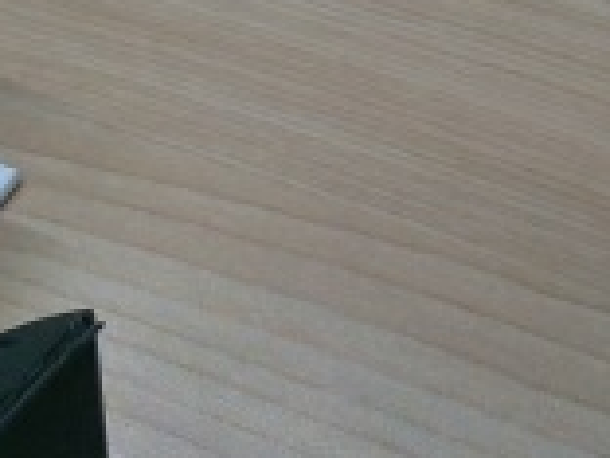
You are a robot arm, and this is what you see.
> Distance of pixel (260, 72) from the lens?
7.3 inches
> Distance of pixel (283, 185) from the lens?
6.5 inches
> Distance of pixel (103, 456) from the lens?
3.6 inches
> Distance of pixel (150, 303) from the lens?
5.9 inches
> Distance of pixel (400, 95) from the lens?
7.0 inches
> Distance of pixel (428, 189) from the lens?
6.4 inches
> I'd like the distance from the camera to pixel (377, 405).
5.3 inches
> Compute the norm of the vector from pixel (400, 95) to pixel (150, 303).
2.7 inches
